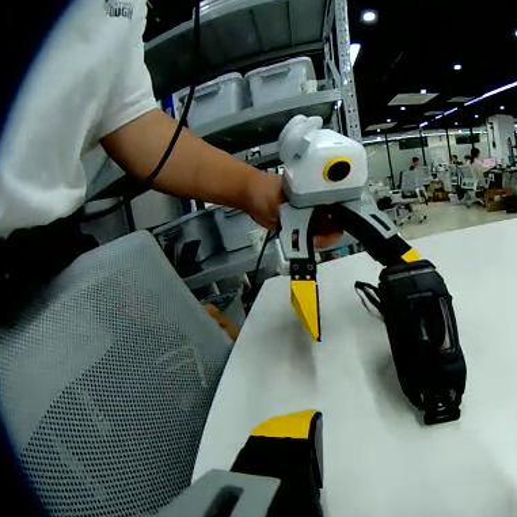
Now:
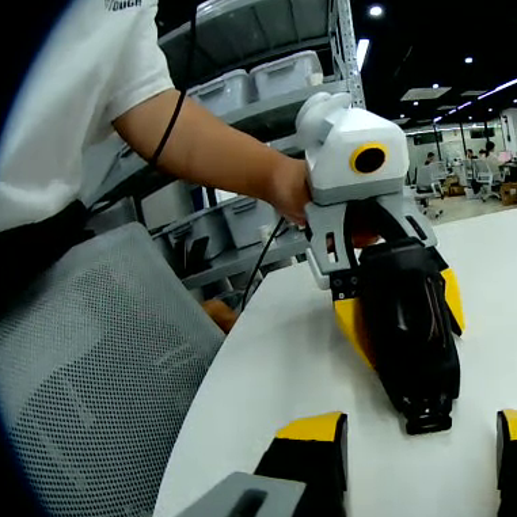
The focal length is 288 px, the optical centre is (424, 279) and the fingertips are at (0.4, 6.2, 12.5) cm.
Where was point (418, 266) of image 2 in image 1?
[433, 287]
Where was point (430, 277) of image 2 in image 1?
[443, 296]
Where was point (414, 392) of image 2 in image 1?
[426, 389]
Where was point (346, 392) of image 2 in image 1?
[361, 390]
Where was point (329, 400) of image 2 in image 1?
[343, 397]
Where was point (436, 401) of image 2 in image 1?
[447, 396]
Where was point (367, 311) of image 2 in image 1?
[389, 323]
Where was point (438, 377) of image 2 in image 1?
[450, 376]
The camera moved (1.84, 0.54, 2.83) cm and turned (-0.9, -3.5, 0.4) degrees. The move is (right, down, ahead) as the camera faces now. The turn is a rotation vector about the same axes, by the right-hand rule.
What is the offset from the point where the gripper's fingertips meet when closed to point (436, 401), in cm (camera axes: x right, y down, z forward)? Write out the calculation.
In image 1: (447, 396)
Lens distortion: small
Corrected for the turn = (447, 396) rotated by (0.9, 3.5, -0.4) degrees = (465, 391)
Disparity in x = 465 − 436 = 29 px
Pixels from centre = 465 − 424 = 41 px
Depth = (focal length × move right − pixels from centre × move ahead) ÷ disparity = (288 × 1.84 − 41 × 2.83) ÷ 29 = (529.92 − 116.03) ÷ 29 = 413.89 ÷ 29 = 14.3 cm
Right of the camera ≈ 0.7 cm
Down from the camera ≈ 6.5 cm
Offset = (right, down, depth) − fingertips = (0.7, 6.5, 14.3) − (0.4, 6.2, 12.5) = (0.3, 0.3, 1.8) cm
If I closed now, would that point be between the fingertips? no
